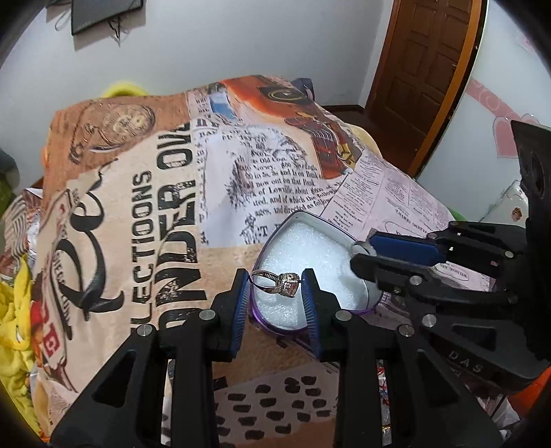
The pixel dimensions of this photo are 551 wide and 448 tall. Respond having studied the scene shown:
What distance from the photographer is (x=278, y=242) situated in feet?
0.563

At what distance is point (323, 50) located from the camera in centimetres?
119.2

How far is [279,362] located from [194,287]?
8.3 cm

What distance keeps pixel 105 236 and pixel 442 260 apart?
0.879 ft

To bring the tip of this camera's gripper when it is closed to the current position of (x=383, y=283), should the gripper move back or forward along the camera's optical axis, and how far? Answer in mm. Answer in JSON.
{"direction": "back", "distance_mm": 24}

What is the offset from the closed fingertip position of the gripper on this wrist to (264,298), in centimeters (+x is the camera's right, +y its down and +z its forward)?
(-0.8, 1.7, 0.7)

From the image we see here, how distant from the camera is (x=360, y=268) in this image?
12.8 cm

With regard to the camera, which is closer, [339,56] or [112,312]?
[112,312]

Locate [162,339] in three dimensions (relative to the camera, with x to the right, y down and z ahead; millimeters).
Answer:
(-44, 45, 63)

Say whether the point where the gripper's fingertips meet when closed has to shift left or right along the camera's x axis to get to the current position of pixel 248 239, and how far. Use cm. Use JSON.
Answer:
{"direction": "left", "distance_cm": 2.5}

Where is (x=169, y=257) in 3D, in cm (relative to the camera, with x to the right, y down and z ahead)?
(-8.2, 2.7, 14.7)

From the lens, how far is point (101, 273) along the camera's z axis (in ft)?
0.420

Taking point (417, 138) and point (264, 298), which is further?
point (417, 138)

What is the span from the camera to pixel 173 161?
203mm

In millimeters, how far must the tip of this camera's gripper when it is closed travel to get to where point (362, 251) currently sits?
66

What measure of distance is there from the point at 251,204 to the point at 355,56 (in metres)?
1.963

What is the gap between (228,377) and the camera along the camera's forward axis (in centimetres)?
11.1

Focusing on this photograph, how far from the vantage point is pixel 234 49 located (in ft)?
3.091

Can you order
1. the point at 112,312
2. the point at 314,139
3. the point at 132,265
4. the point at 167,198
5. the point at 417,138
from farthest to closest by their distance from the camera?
the point at 417,138 > the point at 314,139 > the point at 167,198 > the point at 132,265 > the point at 112,312

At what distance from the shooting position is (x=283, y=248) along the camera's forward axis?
0.557 ft

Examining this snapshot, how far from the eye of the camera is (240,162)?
21.3 cm

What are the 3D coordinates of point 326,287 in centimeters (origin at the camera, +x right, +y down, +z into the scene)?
(3.8, 4.9, 15.1)

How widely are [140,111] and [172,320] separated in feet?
1.441

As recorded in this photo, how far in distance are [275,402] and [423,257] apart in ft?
0.453

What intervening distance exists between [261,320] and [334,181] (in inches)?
7.41

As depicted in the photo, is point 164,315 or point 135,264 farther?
point 135,264

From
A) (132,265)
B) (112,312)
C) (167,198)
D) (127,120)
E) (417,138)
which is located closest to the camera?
(112,312)
